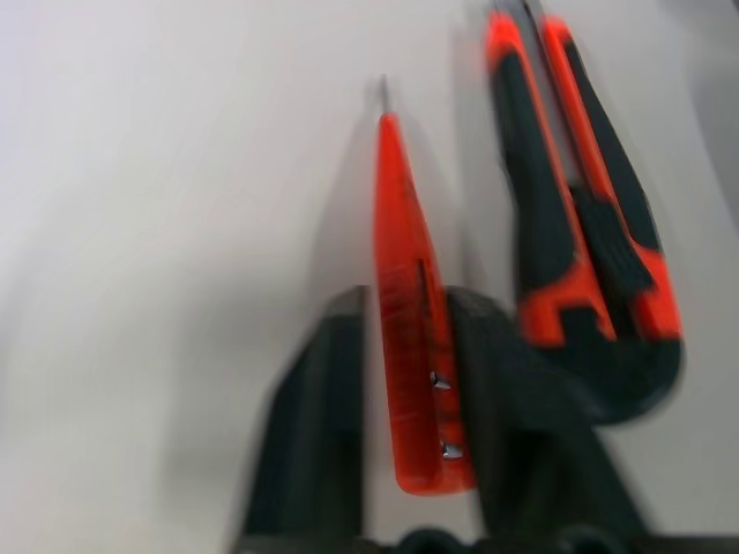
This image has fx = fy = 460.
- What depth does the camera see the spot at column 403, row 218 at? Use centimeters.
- The camera is 10.4 centimetres from the spot at column 403, row 218.
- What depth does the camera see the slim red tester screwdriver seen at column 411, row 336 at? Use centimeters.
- The camera is 9.4 centimetres from the slim red tester screwdriver seen at column 411, row 336.
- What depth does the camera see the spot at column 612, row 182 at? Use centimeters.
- The camera is 11.7 centimetres from the spot at column 612, row 182.
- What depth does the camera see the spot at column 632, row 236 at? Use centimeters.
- The camera is 11.0 centimetres from the spot at column 632, row 236.
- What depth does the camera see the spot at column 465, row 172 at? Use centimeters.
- The camera is 12.6 centimetres from the spot at column 465, row 172.
